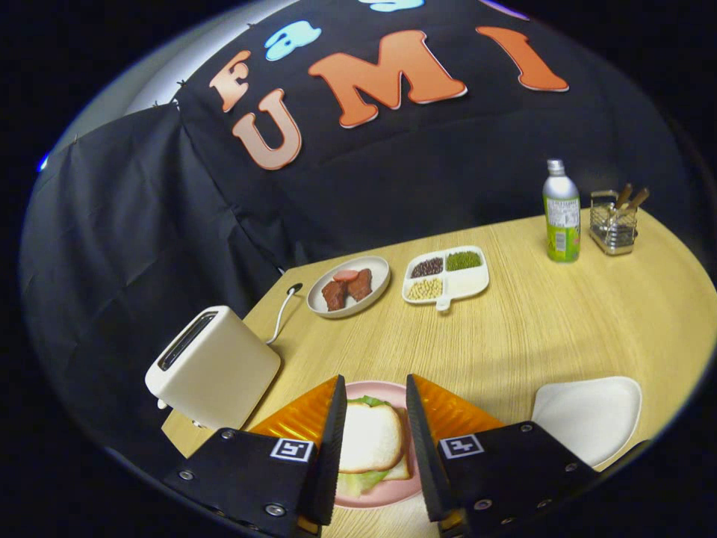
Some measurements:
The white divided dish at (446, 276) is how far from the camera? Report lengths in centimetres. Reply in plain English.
43.1 cm, roughly.

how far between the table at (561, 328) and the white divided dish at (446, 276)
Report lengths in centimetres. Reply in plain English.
Straight line: 23.7 cm.

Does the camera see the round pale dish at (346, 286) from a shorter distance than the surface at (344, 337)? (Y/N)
N.

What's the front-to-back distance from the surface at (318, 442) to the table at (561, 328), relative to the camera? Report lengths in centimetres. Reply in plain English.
16.1 cm behind.

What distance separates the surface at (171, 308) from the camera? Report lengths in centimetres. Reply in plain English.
The surface at (171, 308) sits about 77.9 cm away.

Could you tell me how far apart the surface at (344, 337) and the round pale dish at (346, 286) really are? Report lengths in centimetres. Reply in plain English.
It's about 15.2 cm.

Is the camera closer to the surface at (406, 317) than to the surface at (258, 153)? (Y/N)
Y.

